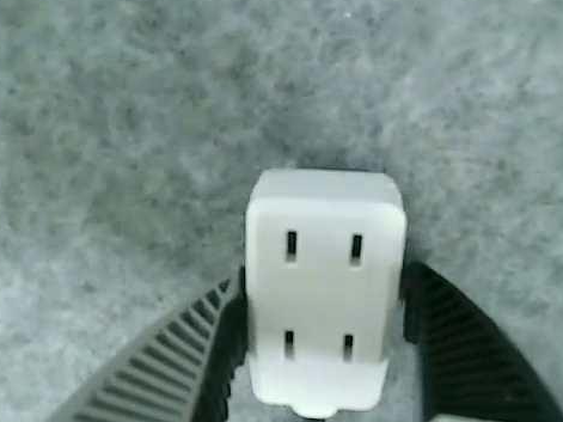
How far are the white outlet socket seen at column 325, row 221 and the point at column 334, row 320 from each other (m)? No need to be exact. Answer: 0.02
Please tell me whether the point at column 237, row 396 or the point at column 387, row 13 is farther from the camera. Answer: point at column 237, row 396
Estimate how far from the lens the white outlet socket seen at column 325, row 221 is. In m, please. No need to be exact. Answer: 0.10
distance camera the point at column 135, row 133
In m, please. No need to be exact. Answer: 0.12
From where this photo was taken, how far away is the point at column 334, row 320 (m)? No need to be exact. Answer: 0.11
